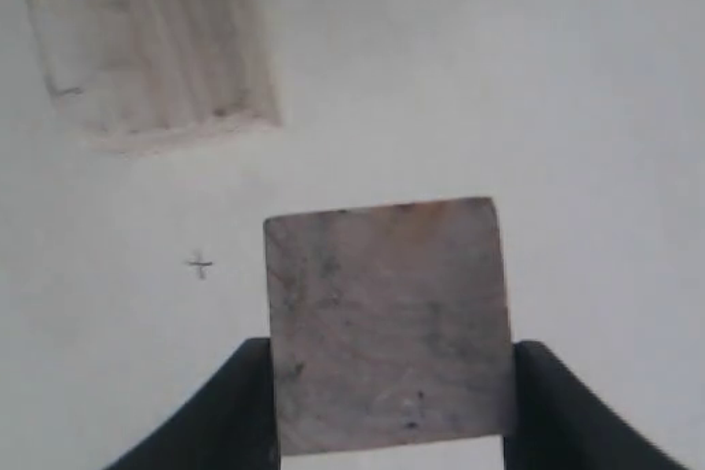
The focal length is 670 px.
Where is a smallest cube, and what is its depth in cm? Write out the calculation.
Position in the image: (388, 325)
Edges: (271, 337), (508, 315)
Span in pixels = √((508 - 271)² + (337 - 315)²) = 238 px
Physical span ≈ 3.5 cm
Distance = focal length · physical span / span in pixels = 670 · 3.5 / 238 = 9.9 cm
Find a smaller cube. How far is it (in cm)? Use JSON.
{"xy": [145, 26], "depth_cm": 16.2}
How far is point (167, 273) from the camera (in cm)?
22.1
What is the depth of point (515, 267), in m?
0.221
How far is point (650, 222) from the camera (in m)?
0.221
